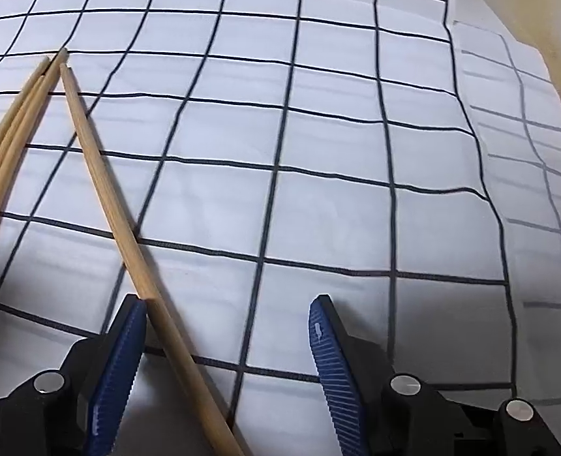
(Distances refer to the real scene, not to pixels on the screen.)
Give an estimate of the distance between pixel x=242, y=143 and pixel x=319, y=295. A rough figure will do. Answer in a sentence. -> As the crow flies, pixel x=242, y=143 to pixel x=319, y=295 is 74 mm.
From the camera's viewpoint, is pixel x=258, y=438 closer in than pixel x=242, y=143? Answer yes or no. -> Yes
depth from camera for pixel x=118, y=112
A rough figure will do. Answer in a sentence. -> The camera is separated from pixel x=118, y=112 by 170 mm.
What's the camera depth reading for pixel x=319, y=295? A rough figure will do. Answer in a sentence. -> The camera is separated from pixel x=319, y=295 by 123 mm.
what depth is pixel x=286, y=278 at
A rough figure will do. Answer in a sentence. -> The distance from the camera to pixel x=286, y=278 is 133 mm.
